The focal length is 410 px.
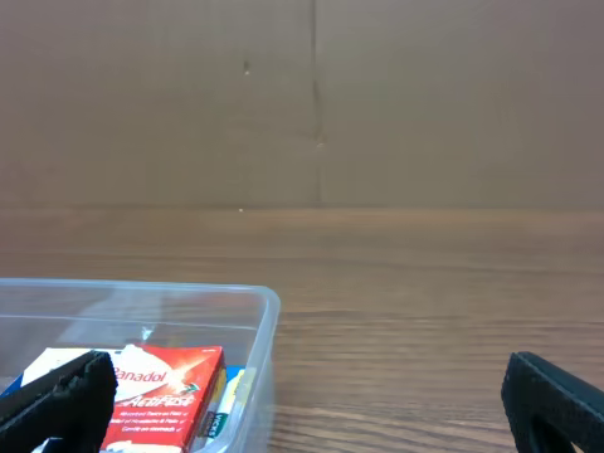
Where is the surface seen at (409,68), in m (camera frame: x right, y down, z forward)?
(0.144, -0.211, 0.543)

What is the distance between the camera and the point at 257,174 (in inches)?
25.37

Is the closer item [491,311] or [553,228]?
[491,311]

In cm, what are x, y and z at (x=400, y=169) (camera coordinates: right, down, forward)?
(14.6, -8.4, 60.1)

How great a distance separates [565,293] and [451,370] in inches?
6.69

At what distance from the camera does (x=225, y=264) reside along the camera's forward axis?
512 mm

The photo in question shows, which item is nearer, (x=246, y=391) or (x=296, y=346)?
(x=246, y=391)

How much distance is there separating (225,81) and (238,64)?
0.030 m

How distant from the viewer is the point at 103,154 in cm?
67.7

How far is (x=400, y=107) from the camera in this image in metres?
0.566

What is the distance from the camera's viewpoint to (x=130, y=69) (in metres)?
0.610

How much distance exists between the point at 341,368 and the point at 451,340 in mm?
102

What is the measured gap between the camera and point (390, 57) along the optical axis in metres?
0.542

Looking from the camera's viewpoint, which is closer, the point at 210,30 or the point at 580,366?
the point at 580,366

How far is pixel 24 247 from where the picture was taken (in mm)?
605

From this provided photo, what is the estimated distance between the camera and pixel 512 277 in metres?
0.438

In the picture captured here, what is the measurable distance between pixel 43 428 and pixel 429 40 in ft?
1.876

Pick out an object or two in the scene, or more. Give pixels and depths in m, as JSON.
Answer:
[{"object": "red box", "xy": [162, 385], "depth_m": 0.247}]
